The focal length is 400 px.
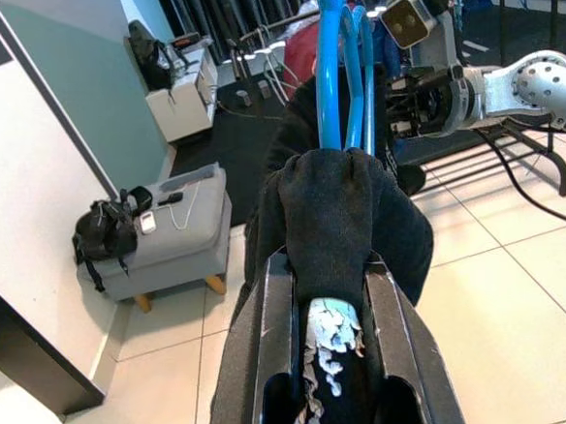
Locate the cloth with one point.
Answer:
(329, 209)

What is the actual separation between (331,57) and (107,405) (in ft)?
4.411

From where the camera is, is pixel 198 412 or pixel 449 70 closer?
pixel 449 70

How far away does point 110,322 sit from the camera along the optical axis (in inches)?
52.36

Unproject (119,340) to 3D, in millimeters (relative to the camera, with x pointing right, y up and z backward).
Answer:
(-561, -439, -1342)

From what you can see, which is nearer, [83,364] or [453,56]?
[453,56]

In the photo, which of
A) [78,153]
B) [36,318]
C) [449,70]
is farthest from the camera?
[78,153]

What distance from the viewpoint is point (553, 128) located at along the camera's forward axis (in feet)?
1.352

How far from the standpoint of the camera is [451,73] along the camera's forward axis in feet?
1.210

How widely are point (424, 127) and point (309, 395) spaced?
369 mm

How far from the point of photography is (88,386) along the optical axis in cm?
115.1

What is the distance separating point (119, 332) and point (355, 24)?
1.426 metres

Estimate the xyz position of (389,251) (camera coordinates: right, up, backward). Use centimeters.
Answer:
(3.3, -1.2, -12.3)

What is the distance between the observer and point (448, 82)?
372 mm

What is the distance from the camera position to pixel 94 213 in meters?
1.261

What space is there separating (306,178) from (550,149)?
66.65 inches

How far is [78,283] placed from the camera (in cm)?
125.3

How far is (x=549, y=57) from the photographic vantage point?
380 millimetres
